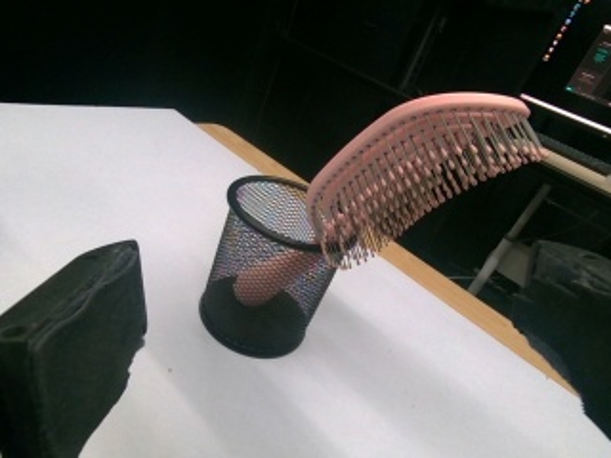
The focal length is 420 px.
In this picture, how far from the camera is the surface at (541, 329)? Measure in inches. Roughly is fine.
Looks like 3 in.

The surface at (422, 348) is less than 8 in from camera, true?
Nope

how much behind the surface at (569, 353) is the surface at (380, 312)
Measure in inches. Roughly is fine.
12 in, approximately.

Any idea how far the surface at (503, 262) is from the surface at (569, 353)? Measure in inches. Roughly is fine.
66 in

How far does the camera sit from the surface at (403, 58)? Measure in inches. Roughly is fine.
It's 66 in away.

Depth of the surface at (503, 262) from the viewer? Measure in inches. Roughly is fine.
I'd estimate 63 in.

